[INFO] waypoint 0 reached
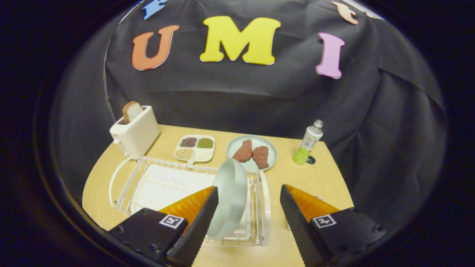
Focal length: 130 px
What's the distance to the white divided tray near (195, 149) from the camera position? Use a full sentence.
Relative to the camera, the white divided tray near (195, 149) sits at a depth of 51.6 centimeters.
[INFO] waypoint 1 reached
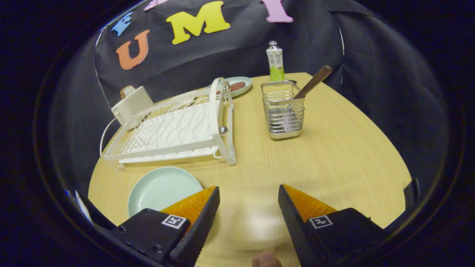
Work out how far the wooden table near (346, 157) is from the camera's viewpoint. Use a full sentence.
Relative to the camera, the wooden table near (346, 157) sits at a depth of 18.1 centimeters.
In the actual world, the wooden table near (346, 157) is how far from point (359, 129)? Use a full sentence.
The wooden table near (346, 157) and point (359, 129) are 10.6 centimeters apart.
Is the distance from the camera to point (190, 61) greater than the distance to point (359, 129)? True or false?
True
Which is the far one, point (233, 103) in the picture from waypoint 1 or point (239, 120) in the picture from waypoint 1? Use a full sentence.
Looking at point (233, 103) in the picture from waypoint 1 and point (239, 120) in the picture from waypoint 1, the one further back is point (233, 103) in the picture from waypoint 1.
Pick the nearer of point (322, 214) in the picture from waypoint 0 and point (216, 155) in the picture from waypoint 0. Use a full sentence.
Comparing point (322, 214) in the picture from waypoint 0 and point (216, 155) in the picture from waypoint 0, the smaller distance from the camera belongs to point (322, 214) in the picture from waypoint 0.
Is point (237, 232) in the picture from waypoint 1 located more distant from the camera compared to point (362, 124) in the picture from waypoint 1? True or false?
False
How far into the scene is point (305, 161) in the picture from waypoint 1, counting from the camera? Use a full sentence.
Point (305, 161) in the picture from waypoint 1 has a depth from the camera of 20.7 centimeters.
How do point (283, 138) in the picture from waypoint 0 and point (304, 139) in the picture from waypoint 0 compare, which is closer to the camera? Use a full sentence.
Of point (304, 139) in the picture from waypoint 0 and point (283, 138) in the picture from waypoint 0, the one nearer the lens is point (304, 139) in the picture from waypoint 0.
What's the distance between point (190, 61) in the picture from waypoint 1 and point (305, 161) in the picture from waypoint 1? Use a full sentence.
As the crow flies, point (190, 61) in the picture from waypoint 1 to point (305, 161) in the picture from waypoint 1 is 76.7 centimeters.
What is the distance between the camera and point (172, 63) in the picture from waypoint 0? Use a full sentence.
Point (172, 63) in the picture from waypoint 0 appears at a camera distance of 49.6 centimeters.
